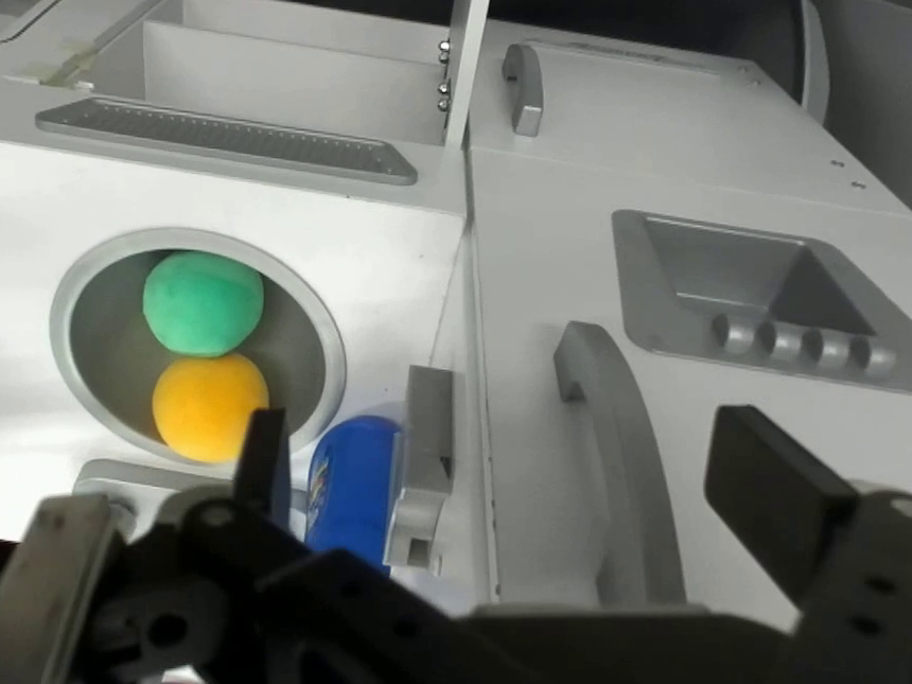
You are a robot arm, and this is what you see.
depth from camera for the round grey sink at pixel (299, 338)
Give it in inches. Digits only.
16.7
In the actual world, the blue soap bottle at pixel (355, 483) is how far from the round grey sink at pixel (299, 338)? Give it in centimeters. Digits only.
8.9
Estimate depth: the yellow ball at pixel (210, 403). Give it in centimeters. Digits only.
42.9
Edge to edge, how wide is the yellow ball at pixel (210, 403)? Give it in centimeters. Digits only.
6.5
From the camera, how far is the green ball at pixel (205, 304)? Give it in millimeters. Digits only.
415
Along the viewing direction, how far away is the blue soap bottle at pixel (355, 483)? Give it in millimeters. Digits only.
381
